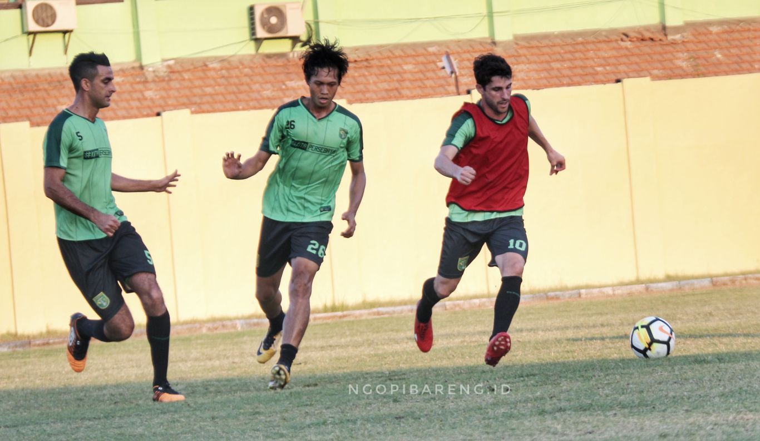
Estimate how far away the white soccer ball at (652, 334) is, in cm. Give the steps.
Edges: (630, 337), (675, 337)
True size ≈ 30.8 cm
Size in pixels = 675 - 630 = 45 px
Focal length ≈ 2330 px
Depth = focal length · true size / size in pixels = 2330 · 30.8 / 45 = 1594.8 cm
